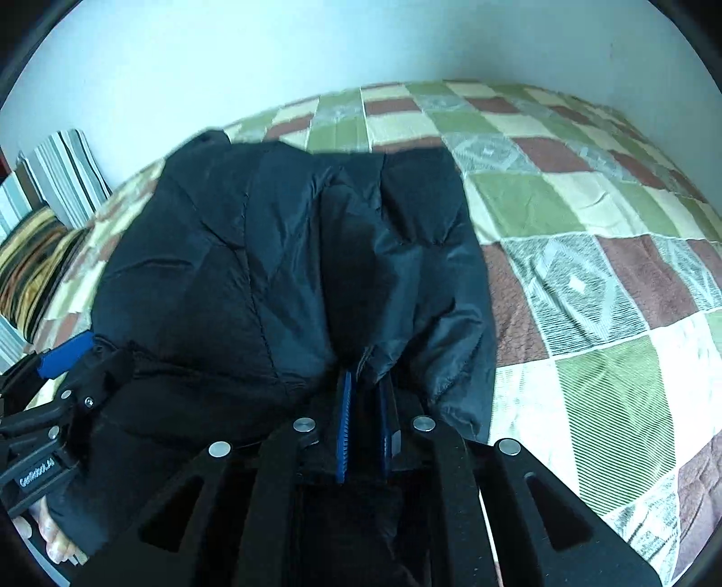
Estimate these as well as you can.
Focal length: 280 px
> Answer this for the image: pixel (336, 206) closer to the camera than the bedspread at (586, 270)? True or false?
true
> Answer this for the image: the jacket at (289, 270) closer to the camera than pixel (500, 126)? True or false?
true
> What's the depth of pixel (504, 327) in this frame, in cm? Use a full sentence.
Pixel (504, 327) sits 15.7 centimeters from the camera.
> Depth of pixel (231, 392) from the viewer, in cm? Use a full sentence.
From where the picture was taken, pixel (231, 392) is about 11.5 centimeters away.
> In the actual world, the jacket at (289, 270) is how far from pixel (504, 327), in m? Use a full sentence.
From the jacket at (289, 270) to pixel (504, 327) it is 0.130 meters.
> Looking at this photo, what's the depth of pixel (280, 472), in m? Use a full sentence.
The distance from the camera to pixel (280, 472) is 0.054 meters.
